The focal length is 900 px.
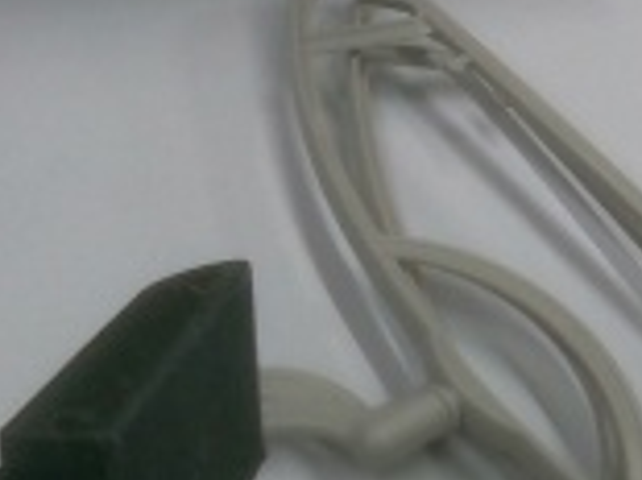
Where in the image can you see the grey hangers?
(349,204)

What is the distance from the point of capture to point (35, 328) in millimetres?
264

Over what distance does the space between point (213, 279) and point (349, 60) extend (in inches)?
10.66

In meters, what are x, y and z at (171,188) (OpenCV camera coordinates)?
(-0.047, -0.017, 0.309)

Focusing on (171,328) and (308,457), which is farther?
(308,457)

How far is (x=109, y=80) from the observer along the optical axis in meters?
0.344

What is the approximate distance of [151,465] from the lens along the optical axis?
74 mm

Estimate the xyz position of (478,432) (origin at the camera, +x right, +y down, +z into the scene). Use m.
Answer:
(0.042, 0.051, 0.236)

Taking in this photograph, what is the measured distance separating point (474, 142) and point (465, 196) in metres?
0.032

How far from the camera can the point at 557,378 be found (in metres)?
0.272

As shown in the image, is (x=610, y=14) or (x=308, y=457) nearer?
(x=308, y=457)

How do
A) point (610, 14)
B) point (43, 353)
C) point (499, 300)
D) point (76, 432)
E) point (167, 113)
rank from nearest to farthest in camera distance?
1. point (76, 432)
2. point (43, 353)
3. point (499, 300)
4. point (167, 113)
5. point (610, 14)

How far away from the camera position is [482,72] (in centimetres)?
35.2

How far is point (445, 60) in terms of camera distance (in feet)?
1.172

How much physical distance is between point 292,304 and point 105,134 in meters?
0.095

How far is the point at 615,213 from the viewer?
31.6 centimetres

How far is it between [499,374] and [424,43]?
0.154 metres

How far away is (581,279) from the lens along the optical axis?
0.303m
